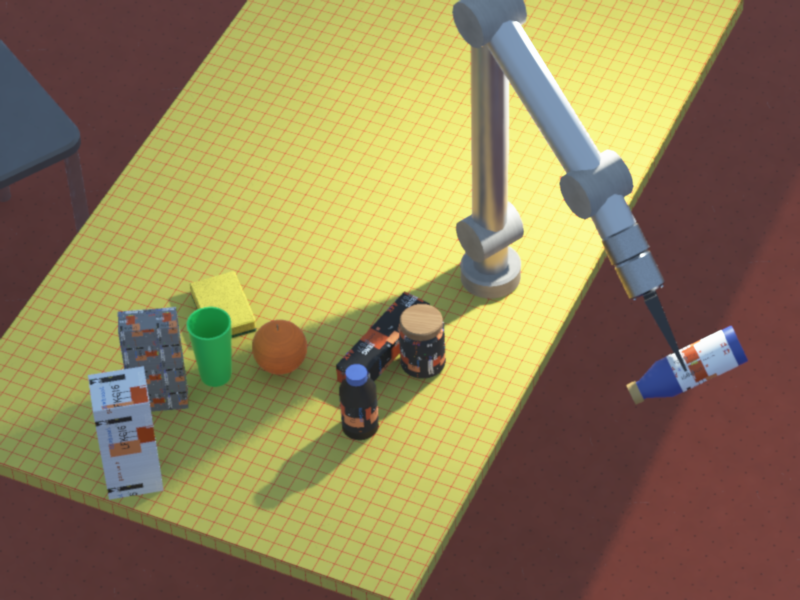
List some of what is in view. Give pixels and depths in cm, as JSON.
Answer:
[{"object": "box", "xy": [125, 432], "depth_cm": 386.3}]

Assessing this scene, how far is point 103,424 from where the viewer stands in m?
3.842

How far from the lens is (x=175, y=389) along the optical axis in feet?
13.247

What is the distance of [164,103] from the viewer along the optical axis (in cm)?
571.1

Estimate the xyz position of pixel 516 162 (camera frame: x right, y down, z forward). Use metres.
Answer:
(0.183, -0.216, 4.391)

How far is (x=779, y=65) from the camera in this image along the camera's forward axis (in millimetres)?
5717

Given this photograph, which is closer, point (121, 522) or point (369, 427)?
point (369, 427)

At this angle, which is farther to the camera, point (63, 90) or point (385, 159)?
point (63, 90)

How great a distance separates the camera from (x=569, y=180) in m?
3.813

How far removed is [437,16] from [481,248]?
2.151 ft

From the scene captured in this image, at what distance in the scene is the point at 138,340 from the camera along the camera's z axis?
3955mm

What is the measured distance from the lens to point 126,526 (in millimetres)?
4970

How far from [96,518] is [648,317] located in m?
1.107

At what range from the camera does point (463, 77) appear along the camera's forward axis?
14.856ft

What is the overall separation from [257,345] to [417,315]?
0.784ft

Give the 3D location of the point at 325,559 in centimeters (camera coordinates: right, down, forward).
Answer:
(-10.4, 36.1, 387.5)

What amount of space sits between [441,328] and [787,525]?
1.130 metres

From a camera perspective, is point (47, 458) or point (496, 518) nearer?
point (47, 458)
